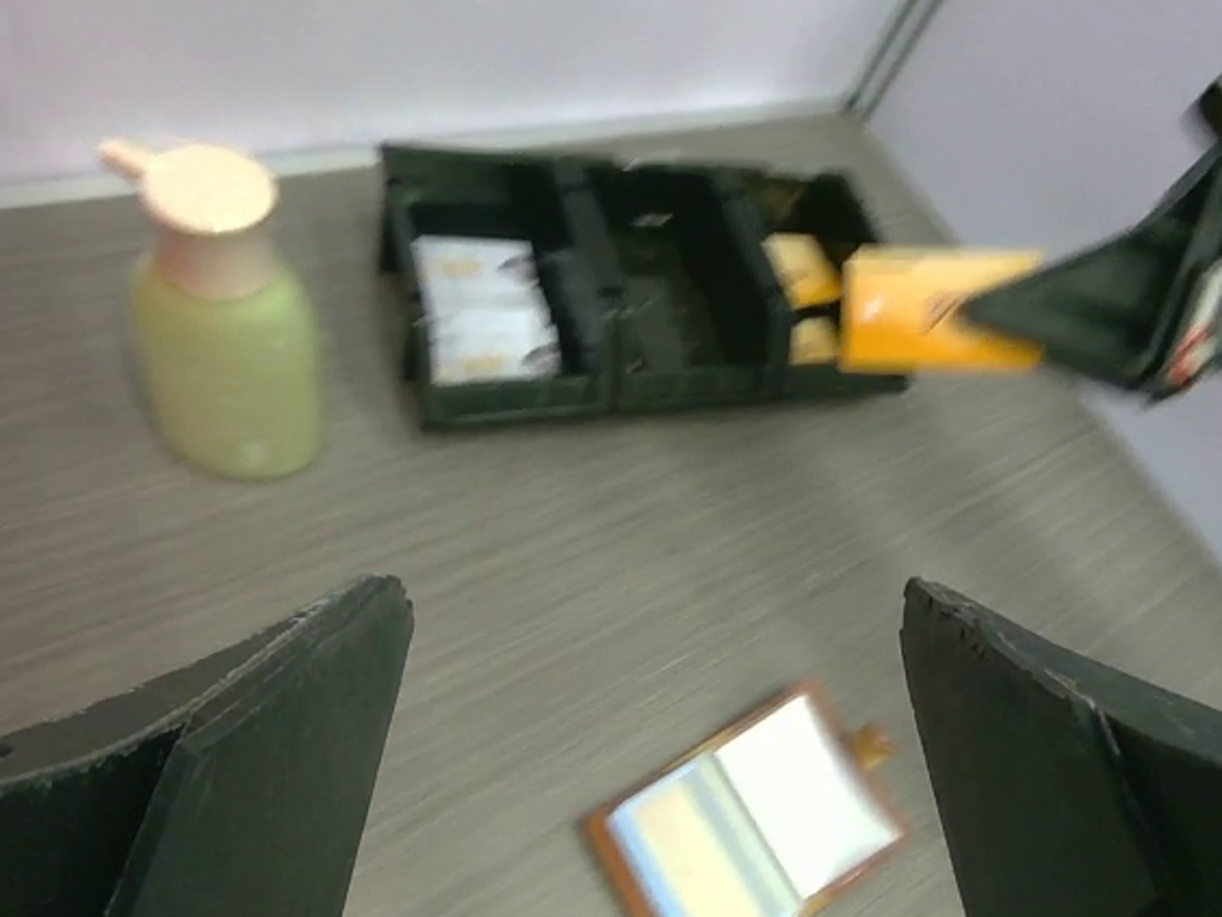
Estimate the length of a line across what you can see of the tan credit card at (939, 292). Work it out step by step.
Physical size ≈ 5.6 cm
Endpoints: (939, 250), (939, 367)
Apparent size = 367 - 250 = 117 px
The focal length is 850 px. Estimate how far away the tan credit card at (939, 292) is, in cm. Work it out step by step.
Distance from the camera = focal length * physical size / apparent size = 850 * 5.6 / 117 = 40.7 cm
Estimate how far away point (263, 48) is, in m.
0.550
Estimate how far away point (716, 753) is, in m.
0.467
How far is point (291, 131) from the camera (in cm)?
61.0
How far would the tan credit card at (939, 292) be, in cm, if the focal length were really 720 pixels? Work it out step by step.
Distance from the camera = focal length * physical size / apparent size = 720 * 5.6 / 117 = 34.5 cm
